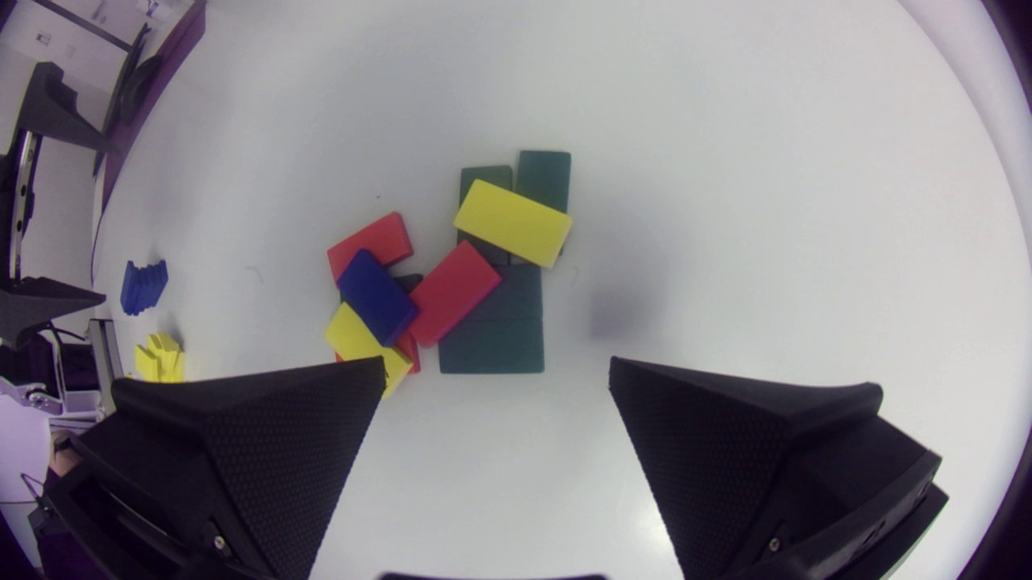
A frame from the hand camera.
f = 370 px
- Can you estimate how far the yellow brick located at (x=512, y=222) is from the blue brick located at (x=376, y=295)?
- 6.2 centimetres
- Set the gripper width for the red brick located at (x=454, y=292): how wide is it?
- 2.2 centimetres
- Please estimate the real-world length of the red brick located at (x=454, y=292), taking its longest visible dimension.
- 4.3 centimetres
